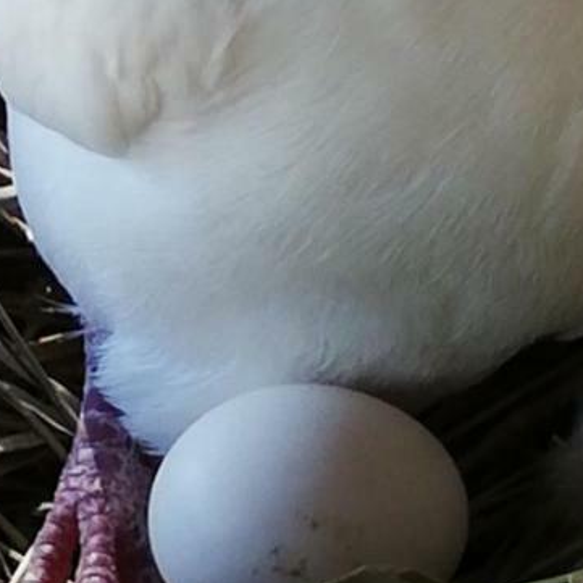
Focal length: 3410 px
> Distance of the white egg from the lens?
31.0 centimetres
